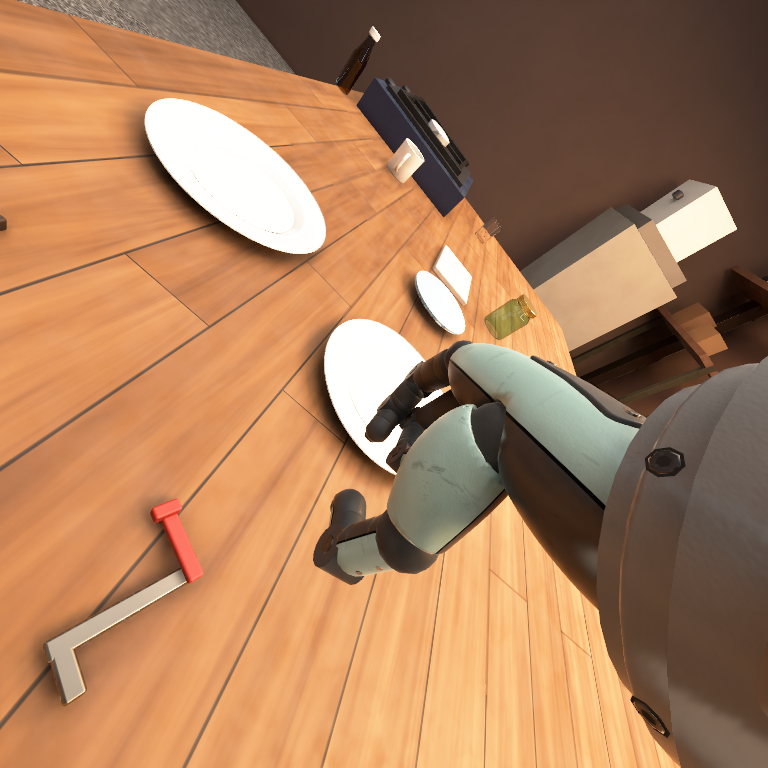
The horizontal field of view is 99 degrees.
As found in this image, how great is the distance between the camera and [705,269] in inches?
123.63

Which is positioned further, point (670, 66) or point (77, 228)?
point (670, 66)

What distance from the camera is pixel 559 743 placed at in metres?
0.424

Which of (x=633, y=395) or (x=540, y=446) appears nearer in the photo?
(x=540, y=446)

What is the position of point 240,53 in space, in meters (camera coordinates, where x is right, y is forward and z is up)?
(-1.094, 2.494, 2.519)

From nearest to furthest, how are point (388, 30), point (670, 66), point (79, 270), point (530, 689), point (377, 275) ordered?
point (79, 270), point (530, 689), point (377, 275), point (670, 66), point (388, 30)

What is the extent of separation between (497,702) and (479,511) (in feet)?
1.560

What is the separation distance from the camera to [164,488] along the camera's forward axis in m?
0.256

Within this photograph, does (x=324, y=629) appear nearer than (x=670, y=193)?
Yes

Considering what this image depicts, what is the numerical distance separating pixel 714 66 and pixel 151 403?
13.527 feet

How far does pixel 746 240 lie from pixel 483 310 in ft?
11.875

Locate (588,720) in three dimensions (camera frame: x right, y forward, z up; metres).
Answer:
(0.304, 0.487, -0.500)

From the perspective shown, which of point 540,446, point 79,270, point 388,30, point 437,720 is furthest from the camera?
point 388,30

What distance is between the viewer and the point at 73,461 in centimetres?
22.7

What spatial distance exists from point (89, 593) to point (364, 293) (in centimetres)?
51.7

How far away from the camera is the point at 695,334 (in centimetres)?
287.9

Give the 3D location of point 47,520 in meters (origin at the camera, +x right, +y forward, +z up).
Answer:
(-0.212, 0.206, -0.086)

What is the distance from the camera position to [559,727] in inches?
17.23

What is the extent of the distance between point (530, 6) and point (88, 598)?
13.031ft

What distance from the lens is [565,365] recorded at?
1.619 metres

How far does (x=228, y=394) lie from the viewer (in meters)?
0.328

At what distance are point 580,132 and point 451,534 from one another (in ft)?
12.742

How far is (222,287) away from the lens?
0.383 metres
